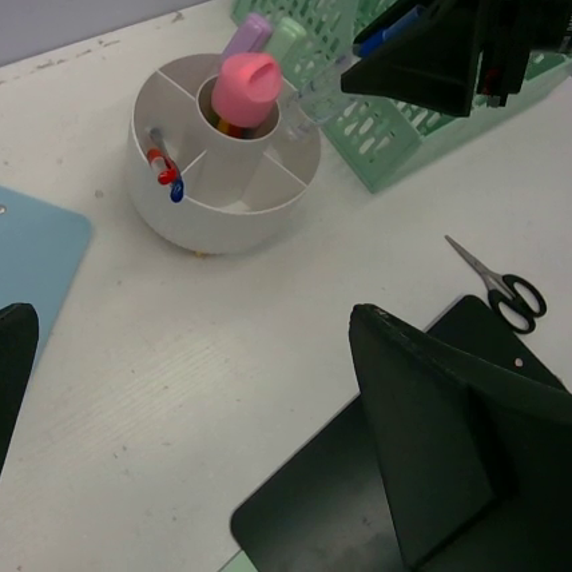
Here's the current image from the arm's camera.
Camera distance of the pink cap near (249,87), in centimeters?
33.2 centimeters, roughly.

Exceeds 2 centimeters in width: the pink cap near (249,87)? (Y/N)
Y.

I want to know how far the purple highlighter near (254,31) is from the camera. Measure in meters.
I'd estimate 0.390 meters.

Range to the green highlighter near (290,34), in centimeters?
I'd say 38.6 centimeters.

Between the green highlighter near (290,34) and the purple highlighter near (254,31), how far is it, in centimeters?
Somewhere around 2.7 centimeters.

